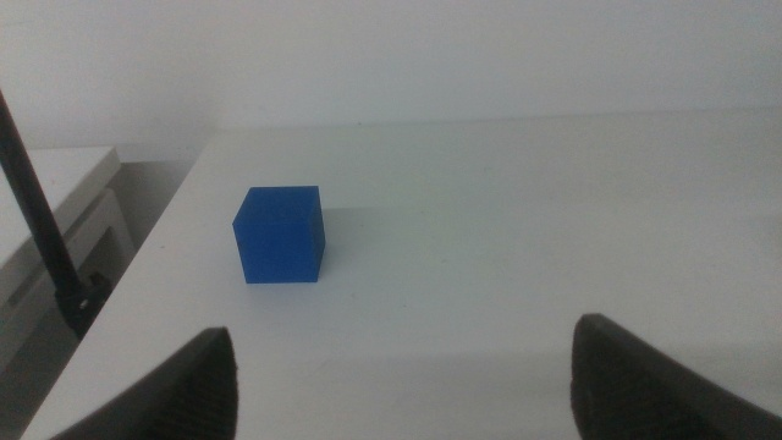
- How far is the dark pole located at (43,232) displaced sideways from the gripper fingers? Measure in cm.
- 25.7 cm to the left, roughly.
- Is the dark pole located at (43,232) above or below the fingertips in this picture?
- In the picture, the dark pole located at (43,232) is above the fingertips.
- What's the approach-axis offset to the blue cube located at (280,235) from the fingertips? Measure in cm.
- Estimated 24.0 cm.
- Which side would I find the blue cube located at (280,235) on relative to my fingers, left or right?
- It's left for the blue cube located at (280,235).
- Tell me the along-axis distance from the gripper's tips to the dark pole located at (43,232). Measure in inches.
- 10.9 in more.
